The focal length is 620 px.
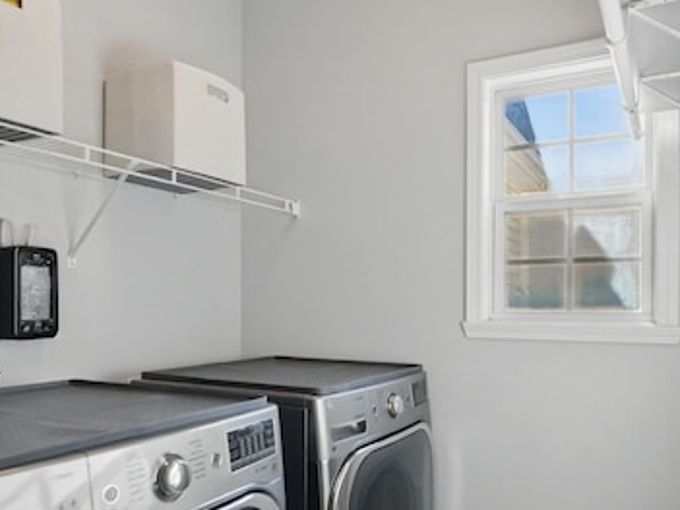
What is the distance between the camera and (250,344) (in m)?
2.70

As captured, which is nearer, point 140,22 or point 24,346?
point 24,346

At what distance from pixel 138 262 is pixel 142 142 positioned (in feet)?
1.48

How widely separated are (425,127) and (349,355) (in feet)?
3.03

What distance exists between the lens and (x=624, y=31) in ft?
4.18

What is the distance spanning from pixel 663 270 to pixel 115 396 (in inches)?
65.9

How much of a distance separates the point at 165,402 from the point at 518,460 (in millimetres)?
1261

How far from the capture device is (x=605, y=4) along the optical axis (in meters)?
1.17

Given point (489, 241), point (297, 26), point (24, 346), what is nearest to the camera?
point (24, 346)

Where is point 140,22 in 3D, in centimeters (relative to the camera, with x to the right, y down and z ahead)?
(-70, -82, 235)

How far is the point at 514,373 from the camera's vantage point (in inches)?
83.9

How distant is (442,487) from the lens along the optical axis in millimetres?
2229

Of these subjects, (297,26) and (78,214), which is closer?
(78,214)

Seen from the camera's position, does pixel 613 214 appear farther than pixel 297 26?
No

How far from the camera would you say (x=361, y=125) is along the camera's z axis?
8.22ft

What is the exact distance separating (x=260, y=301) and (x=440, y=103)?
1097 millimetres

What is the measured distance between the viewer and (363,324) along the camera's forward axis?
243 centimetres

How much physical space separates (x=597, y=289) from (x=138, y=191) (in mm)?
1661

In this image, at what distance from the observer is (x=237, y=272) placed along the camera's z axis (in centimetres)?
273

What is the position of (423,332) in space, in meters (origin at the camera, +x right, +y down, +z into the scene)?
(0.32, 0.30, 2.31)

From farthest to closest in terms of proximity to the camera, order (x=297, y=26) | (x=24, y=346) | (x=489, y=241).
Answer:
(x=297, y=26)
(x=489, y=241)
(x=24, y=346)

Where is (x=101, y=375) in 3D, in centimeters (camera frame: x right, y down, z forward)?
(-80, 41, 211)

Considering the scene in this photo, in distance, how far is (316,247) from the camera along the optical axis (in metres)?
2.56
